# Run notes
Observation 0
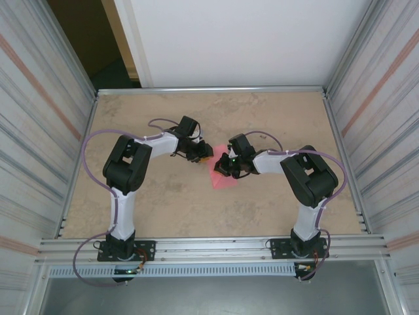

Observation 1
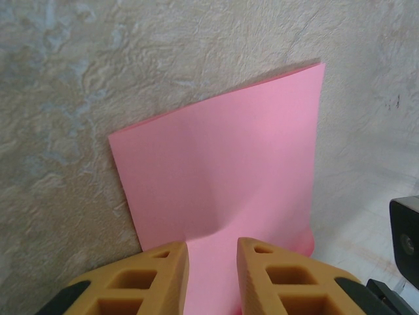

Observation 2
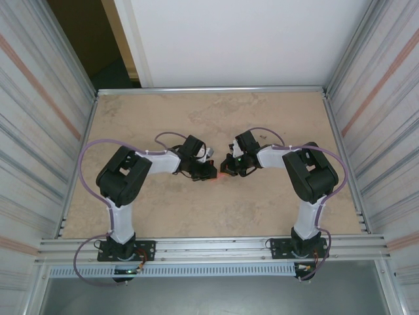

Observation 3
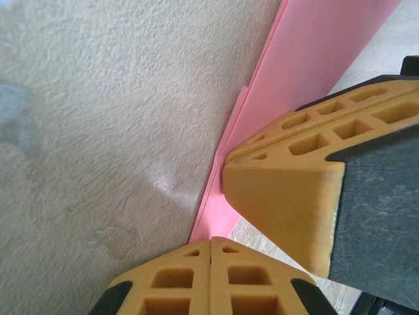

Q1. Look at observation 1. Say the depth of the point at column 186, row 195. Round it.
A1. approximately 3 inches

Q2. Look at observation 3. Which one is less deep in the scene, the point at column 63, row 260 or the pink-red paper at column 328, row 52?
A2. the point at column 63, row 260

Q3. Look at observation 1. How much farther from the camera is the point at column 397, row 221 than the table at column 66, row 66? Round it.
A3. approximately 3 inches

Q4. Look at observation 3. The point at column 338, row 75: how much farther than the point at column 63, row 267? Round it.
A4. approximately 3 inches

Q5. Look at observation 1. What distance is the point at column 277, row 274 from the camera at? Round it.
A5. approximately 3 inches

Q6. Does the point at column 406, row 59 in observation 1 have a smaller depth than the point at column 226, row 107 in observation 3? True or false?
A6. false

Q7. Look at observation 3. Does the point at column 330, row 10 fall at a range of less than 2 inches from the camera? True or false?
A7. false

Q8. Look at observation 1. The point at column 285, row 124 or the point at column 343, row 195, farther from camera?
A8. the point at column 343, row 195

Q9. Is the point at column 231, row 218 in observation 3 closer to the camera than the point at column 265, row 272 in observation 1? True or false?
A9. false

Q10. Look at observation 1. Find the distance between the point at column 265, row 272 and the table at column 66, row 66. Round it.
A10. approximately 3 inches

